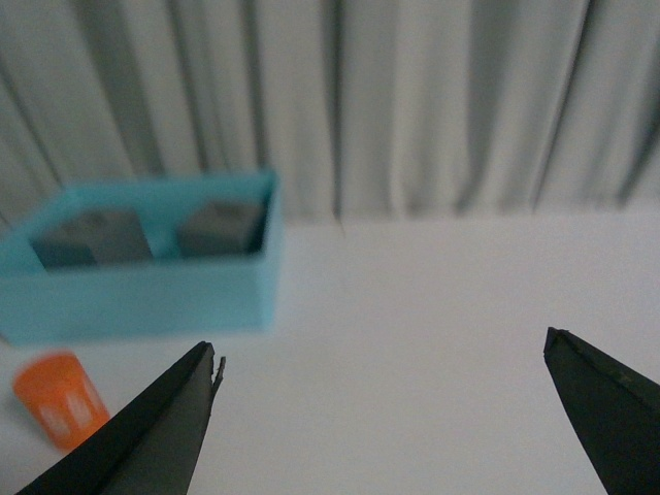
How far is the surface at (5, 326) from me, looking through this camera (centimeters)? Just the number.
Answer: 44.4
Which of the surface at (221, 114) and the surface at (645, 177) is at the front, depth-wise?
Answer: surface at (221, 114)
Depth estimate for the surface at (201, 180), please. Use centimeters. Just the number.
Answer: 60.7
which is deeper the surface at (372, 19) or the surface at (290, 361)
Answer: surface at (372, 19)
Say the depth of the surface at (61, 439). Use centimeters. Just the number.
Answer: 34.5
